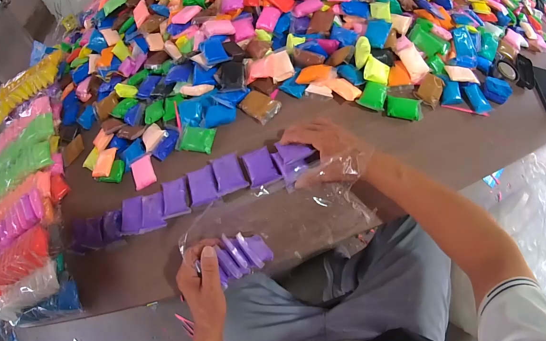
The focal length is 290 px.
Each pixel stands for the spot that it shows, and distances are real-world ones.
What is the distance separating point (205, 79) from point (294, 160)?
0.247 m

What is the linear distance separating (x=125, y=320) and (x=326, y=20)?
1.288 m

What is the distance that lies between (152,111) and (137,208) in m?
0.195

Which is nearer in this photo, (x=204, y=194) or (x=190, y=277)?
(x=190, y=277)

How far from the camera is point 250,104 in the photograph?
52.7cm

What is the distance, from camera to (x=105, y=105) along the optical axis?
1.924 ft

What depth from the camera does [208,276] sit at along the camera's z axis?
35.4cm

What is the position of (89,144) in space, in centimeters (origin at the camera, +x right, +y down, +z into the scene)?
(-43.7, -6.5, 58.9)

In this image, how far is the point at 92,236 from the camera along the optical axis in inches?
18.14

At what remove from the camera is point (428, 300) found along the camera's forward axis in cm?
41.6

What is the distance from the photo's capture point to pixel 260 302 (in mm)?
521

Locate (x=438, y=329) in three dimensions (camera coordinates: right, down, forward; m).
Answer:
(0.285, 0.283, 0.396)

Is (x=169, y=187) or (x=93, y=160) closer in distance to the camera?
(x=169, y=187)

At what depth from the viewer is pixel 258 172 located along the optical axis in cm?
46.4

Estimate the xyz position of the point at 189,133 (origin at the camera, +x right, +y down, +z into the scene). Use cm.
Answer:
(-15.2, -6.7, 51.4)

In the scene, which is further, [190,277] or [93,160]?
[93,160]

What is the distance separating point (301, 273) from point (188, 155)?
0.659m

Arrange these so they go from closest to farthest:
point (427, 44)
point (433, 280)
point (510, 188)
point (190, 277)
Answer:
point (190, 277) → point (433, 280) → point (427, 44) → point (510, 188)

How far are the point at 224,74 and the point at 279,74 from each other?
10.5 cm

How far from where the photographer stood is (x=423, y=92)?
48.3 cm

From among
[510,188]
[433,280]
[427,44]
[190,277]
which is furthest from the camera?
[510,188]

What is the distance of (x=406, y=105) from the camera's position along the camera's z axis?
1.582 ft

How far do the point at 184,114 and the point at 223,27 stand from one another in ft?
0.652
